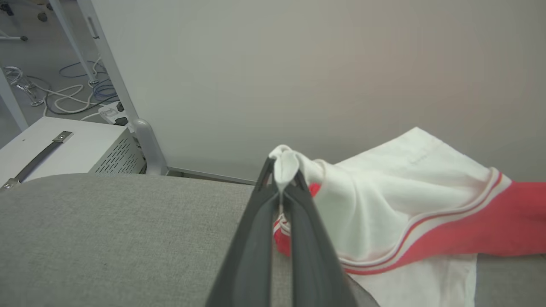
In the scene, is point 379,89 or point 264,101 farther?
point 264,101

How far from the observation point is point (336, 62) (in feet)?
0.992

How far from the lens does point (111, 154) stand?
0.525 meters

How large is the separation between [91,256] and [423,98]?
0.447m

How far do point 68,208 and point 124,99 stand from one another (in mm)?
294

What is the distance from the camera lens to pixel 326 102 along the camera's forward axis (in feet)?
1.143

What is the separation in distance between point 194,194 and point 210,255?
0.265ft

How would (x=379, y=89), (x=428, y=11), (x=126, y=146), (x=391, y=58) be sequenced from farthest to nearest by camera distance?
(x=126, y=146) > (x=379, y=89) > (x=391, y=58) > (x=428, y=11)

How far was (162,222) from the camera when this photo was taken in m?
0.200

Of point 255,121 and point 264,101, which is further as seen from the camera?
point 255,121

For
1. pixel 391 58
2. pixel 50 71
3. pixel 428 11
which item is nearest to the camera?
pixel 428 11

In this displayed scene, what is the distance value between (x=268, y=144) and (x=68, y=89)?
43.74 inches

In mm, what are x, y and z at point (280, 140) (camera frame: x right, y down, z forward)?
(15, -10, 418)

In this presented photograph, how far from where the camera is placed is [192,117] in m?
0.422

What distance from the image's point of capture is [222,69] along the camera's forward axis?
341mm

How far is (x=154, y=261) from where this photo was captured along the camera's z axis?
17.0cm

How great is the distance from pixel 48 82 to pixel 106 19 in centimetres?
107.7

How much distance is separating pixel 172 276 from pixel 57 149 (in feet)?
1.805

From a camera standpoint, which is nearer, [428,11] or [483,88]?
[428,11]

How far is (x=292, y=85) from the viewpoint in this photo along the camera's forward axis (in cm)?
33.9

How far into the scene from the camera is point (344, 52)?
29.3cm

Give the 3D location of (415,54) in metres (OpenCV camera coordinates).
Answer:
(0.195, -0.125, 0.278)

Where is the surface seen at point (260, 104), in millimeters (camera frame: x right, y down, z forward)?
(-21, -74, 372)
